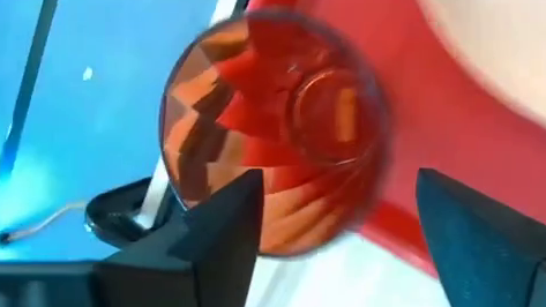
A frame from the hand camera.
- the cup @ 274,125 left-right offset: 23 millimeters to the left.
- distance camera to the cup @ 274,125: 136 millimeters.
